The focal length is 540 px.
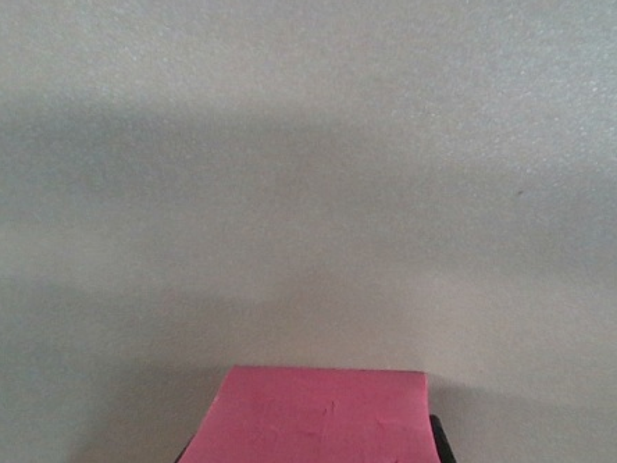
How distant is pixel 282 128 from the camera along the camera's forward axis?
0.151 meters

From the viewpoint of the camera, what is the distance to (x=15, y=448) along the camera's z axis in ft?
0.598

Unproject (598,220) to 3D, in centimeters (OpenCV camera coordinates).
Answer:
(8.2, -0.3, 14.6)

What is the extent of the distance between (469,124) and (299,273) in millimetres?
64

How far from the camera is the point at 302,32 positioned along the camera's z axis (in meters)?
0.146

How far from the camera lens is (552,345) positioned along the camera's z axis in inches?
6.07

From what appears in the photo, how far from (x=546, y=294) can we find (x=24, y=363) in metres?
0.162

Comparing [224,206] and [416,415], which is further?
[224,206]

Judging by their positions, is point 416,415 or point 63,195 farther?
point 63,195

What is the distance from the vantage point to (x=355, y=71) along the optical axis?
14.7 cm

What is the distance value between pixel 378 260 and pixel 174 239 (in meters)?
0.060

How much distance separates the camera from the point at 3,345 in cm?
17.5

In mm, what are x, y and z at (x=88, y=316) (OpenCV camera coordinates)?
(-67, 26, 169)

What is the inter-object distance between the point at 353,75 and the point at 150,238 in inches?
2.95

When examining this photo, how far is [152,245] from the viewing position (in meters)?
0.162

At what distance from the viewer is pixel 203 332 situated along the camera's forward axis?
0.166 metres

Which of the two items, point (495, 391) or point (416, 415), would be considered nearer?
point (416, 415)

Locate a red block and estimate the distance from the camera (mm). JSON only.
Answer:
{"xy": [305, 449], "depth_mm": 121}
